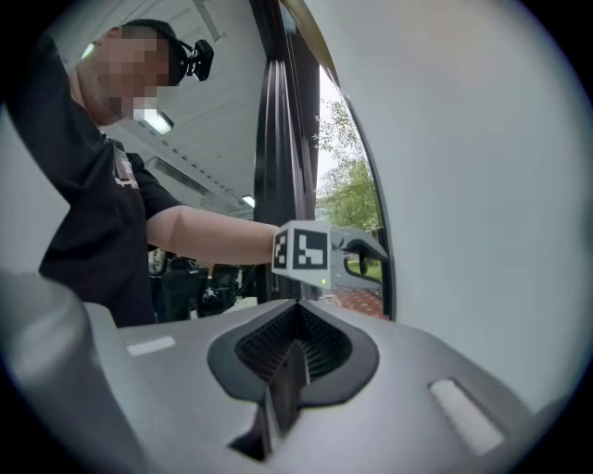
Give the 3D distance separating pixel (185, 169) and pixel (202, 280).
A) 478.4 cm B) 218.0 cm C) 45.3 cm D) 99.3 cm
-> B) 218.0 cm
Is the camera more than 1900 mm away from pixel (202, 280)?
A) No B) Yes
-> A) No
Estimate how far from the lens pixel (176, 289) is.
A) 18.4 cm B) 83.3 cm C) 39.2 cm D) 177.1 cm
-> B) 83.3 cm
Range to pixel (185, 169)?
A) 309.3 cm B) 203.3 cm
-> B) 203.3 cm
